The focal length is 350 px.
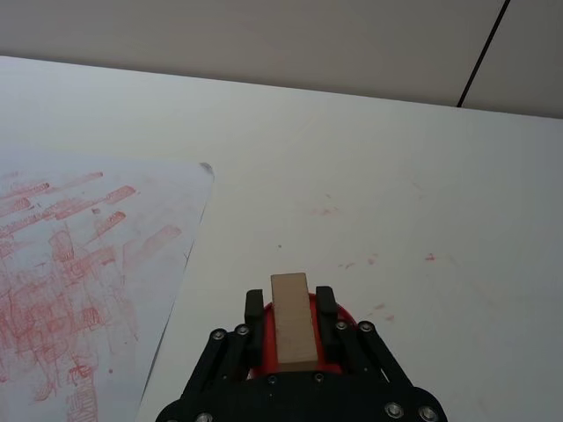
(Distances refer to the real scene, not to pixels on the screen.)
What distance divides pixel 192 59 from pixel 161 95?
0.057 m

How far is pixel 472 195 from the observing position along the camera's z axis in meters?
0.295

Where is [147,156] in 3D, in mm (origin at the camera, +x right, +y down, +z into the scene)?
(-117, -48, 304)

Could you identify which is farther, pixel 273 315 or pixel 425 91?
pixel 425 91

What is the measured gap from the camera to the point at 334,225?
0.265 m

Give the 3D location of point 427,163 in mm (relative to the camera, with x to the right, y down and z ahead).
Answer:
(136, -44, 319)

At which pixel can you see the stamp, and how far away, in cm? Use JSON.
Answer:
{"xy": [294, 327], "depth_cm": 14.6}

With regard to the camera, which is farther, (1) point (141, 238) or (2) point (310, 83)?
(2) point (310, 83)

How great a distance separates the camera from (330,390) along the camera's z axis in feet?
0.337

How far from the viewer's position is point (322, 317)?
149 millimetres

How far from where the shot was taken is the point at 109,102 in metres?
0.354

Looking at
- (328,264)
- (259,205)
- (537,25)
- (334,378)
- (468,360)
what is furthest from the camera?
(537,25)

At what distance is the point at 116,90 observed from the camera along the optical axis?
370mm

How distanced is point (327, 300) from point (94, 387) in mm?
129

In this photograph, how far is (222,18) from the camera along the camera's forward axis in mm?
346

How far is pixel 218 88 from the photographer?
1.247 feet

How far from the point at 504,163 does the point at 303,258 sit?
225 mm

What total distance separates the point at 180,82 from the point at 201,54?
0.124 feet
